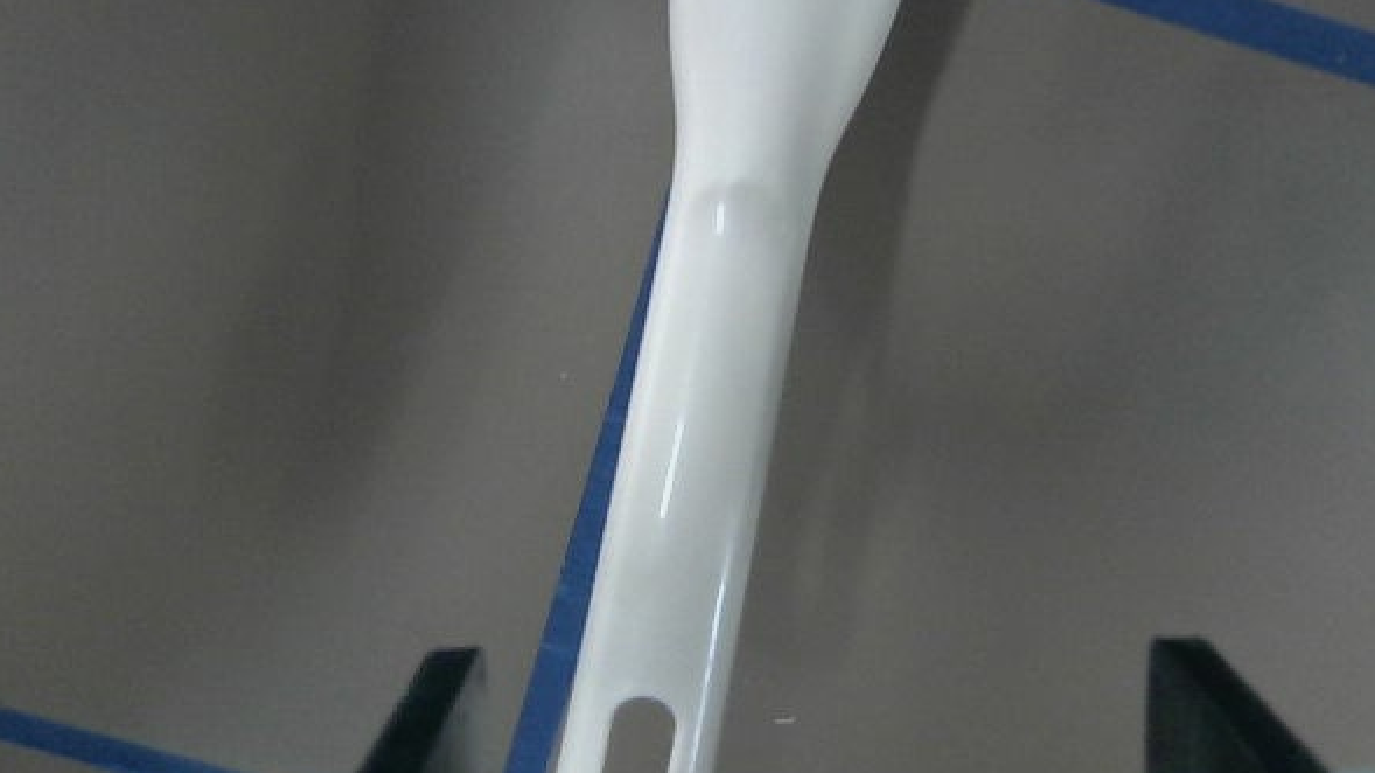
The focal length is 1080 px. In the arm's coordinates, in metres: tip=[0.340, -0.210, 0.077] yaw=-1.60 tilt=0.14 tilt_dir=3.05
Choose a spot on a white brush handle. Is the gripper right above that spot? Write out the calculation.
White brush handle: at (773, 183)
Spot straight below the gripper: (788, 449)
Error right in the picture ≈ -0.005 m
Error up in the picture ≈ 0.070 m
Picture right, in the arm's axes = (cos(yaw), sin(yaw)) = (cos(-1.60), sin(-1.60)) = (-0.029, -1.000)
Picture up, in the arm's axes = (-sin(yaw), cos(yaw)) = (1.000, -0.029)
Move = error right * picture right + error up * picture up = -0.005 * (-0.029, -1.000) + 0.070 * (1.000, -0.029) = (0.070, 0.003) m
New position = tip + move = (0.340, -0.210) + (0.070, 0.003) = (0.410, -0.207) m
Length of the move = sqrt(0.070^2 + 0.003^2) = 0.070 m
Lined up (within 0.02 m)? 0.070 >= 0.02, so no
